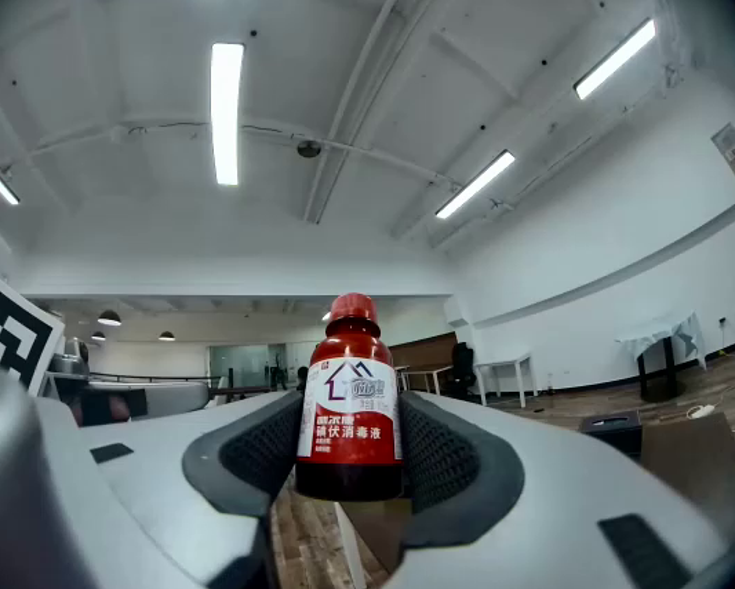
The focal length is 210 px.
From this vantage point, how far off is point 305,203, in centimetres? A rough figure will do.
Looks like 341 centimetres.
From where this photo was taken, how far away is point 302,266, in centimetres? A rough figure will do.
It's roughly 329 centimetres from the lens.
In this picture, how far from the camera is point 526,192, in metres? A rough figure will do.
Approximately 3.02 metres.
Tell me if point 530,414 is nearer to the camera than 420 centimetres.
Yes
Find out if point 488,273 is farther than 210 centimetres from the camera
Yes
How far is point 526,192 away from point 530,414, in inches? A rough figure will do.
About 141 inches.
